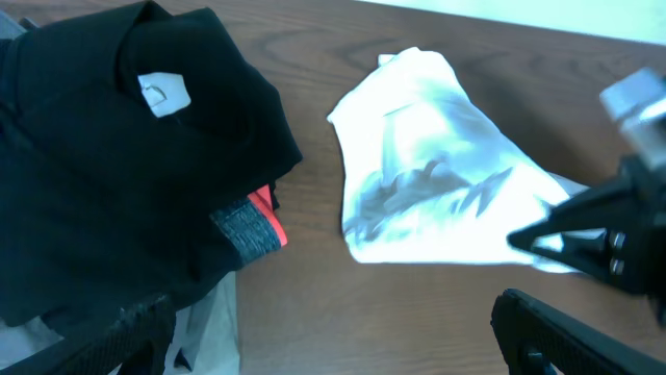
Question: If the photo were rotated a quarter turn clockwise, would the white label at x=162, y=93 end up nearer the bottom or top?
[A] top
[B] bottom
Answer: [A] top

Question: Does a leftward nudge carry the white label at x=162, y=93 toward the centre or away from the centre of the image?
[A] toward the centre
[B] away from the centre
Answer: [B] away from the centre

Question: Compared with the white label at x=162, y=93, does the small red tag at x=264, y=213 have more room between it and the photo's bottom edge?
[A] no
[B] yes
Answer: [A] no

